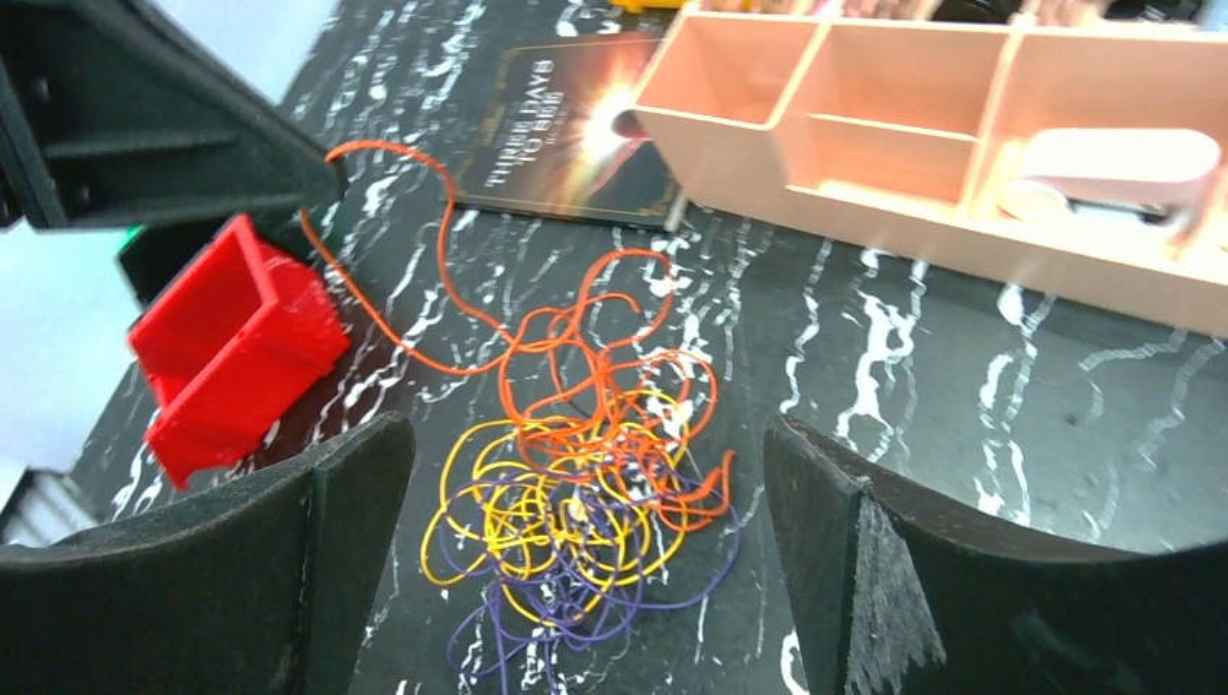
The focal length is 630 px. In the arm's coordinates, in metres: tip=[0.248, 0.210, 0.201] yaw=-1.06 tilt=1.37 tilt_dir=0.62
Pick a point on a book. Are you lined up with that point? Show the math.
Book: pixel (565, 159)
Going straight down, the gripper lands at: (778, 549)
Gap right in the image ≈ -0.113 m
Gap up in the image ≈ 0.278 m
Image right, in the arm's axes = (cos(yaw), sin(yaw)) = (cos(-1.06), sin(-1.06)) = (0.489, -0.872)
Image up, in the arm's axes = (-sin(yaw), cos(yaw)) = (0.872, 0.489)
Move = gap right · image right + gap up · image up = -0.113 · (0.489, -0.872) + 0.278 · (0.872, 0.489) = (0.187, 0.234) m
Goal = tip + move = (0.248, 0.210) + (0.187, 0.234) = (0.435, 0.444) m
Length of the move = √(0.187² + 0.234²) = 0.300 m
Lined up (within 0.02 m)? 0.300 ≥ 0.02, so no
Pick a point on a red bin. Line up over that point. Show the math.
Red bin: pixel (236, 339)
Going straight down, the gripper lands at: (778, 549)
Gap right in the image ≈ -0.333 m
Gap up in the image ≈ 0.155 m
Image right, in the arm's axes = (cos(yaw), sin(yaw)) = (cos(-1.06), sin(-1.06)) = (0.489, -0.872)
Image up, in the arm's axes = (-sin(yaw), cos(yaw)) = (0.872, 0.489)
Move = gap right · image right + gap up · image up = -0.333 · (0.489, -0.872) + 0.155 · (0.872, 0.489) = (-0.028, 0.366) m
Goal = tip + move = (0.248, 0.210) + (-0.028, 0.366) = (0.220, 0.576) m
Length of the move = √((-0.028)² + 0.366²) = 0.367 m
Lined up to begin with (within 0.02 m)? 0.367 ≥ 0.02, so no
